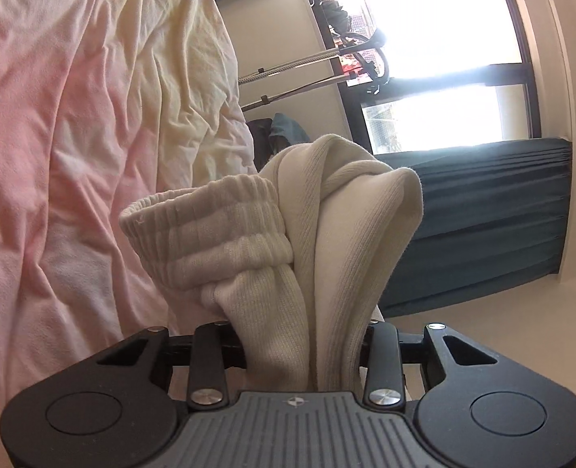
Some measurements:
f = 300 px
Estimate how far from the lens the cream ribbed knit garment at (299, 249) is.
about 0.105 m
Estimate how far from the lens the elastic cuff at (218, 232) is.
about 0.101 m
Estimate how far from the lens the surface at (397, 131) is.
about 1.740 m
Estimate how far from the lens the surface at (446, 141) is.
about 1.702 m
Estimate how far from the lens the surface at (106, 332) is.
about 0.175 m
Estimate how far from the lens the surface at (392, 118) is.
about 1.711 m
